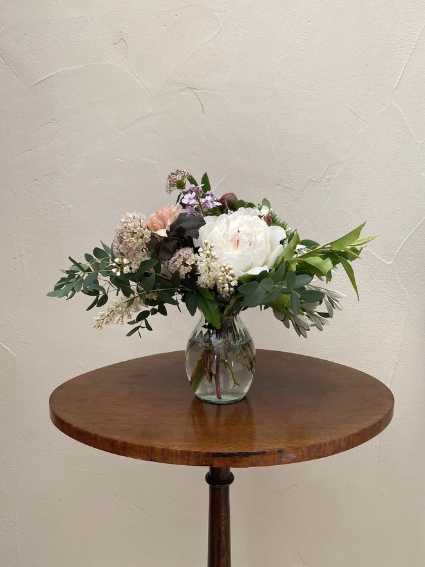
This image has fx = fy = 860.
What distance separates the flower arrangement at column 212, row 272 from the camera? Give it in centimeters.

115.6 cm

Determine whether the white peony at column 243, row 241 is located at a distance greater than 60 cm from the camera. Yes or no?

yes

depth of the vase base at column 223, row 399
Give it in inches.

50.2 in

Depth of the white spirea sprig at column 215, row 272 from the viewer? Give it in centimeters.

115.4 cm

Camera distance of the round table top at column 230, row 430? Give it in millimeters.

1167 mm

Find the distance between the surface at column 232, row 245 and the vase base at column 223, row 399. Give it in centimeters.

25.4 cm

